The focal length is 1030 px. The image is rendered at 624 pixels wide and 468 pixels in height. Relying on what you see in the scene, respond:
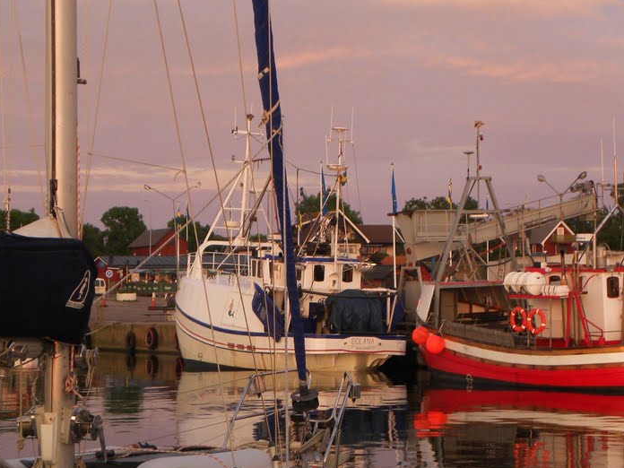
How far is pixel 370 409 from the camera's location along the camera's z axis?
32699 millimetres

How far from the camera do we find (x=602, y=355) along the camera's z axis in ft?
109

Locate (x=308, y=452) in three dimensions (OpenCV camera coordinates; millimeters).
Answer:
(-48, 3303, 15697)

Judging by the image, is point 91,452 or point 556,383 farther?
point 556,383

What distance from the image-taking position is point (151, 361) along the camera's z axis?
52780mm

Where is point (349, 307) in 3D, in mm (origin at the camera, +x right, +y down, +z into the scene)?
(1523, 2992, 42419)

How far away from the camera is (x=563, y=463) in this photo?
73.0ft

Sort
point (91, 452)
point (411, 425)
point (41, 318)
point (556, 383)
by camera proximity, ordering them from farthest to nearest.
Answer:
1. point (556, 383)
2. point (411, 425)
3. point (91, 452)
4. point (41, 318)

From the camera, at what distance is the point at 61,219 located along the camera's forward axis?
30.5 feet

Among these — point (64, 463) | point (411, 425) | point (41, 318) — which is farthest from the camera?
point (411, 425)

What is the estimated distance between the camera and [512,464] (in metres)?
22.1

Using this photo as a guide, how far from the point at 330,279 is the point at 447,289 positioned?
5133 millimetres

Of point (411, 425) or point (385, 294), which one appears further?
point (385, 294)

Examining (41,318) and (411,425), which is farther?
(411,425)

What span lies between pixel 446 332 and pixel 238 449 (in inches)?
1033

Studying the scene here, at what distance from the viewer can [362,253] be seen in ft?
180

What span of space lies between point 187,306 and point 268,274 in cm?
436

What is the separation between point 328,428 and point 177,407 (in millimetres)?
19400

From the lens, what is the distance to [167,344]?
56463 millimetres

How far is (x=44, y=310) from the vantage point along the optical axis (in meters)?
7.83

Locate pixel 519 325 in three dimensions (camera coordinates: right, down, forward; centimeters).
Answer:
(710, 314, 3547)

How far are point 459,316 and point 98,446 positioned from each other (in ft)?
88.8

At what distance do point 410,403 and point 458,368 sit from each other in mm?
3831
